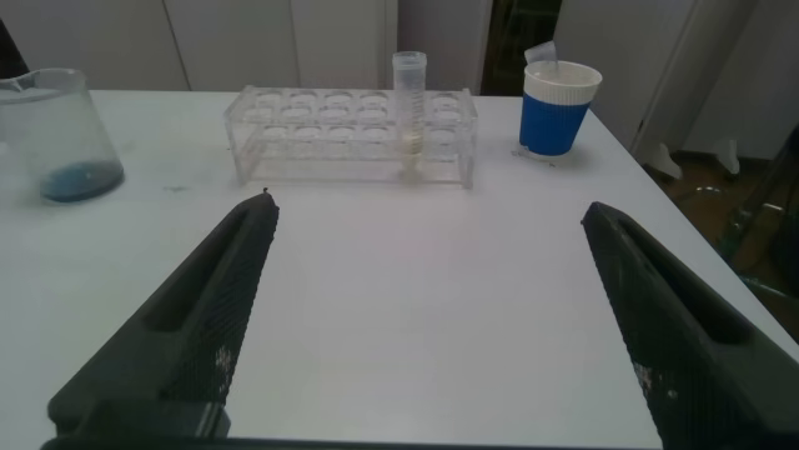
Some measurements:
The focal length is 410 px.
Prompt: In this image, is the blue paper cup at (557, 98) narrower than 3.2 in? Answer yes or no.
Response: Yes.

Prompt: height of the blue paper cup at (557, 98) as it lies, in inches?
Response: 4 in.

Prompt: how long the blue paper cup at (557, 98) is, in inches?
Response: 4 in.

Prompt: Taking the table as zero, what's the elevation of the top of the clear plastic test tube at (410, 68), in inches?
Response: 5 in.

